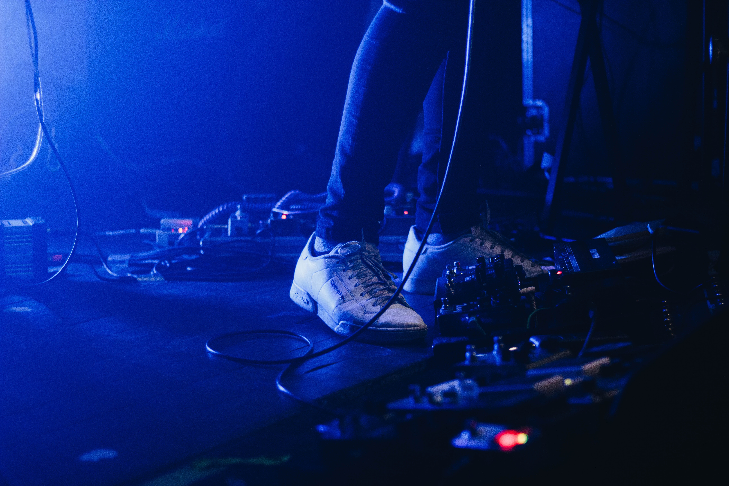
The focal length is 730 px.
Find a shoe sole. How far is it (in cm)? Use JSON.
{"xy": [351, 327], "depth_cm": 123.5}
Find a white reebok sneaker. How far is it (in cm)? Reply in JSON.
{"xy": [458, 254], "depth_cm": 145.7}
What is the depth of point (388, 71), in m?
1.270
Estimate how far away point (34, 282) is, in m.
1.684
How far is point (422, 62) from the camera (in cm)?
128.7
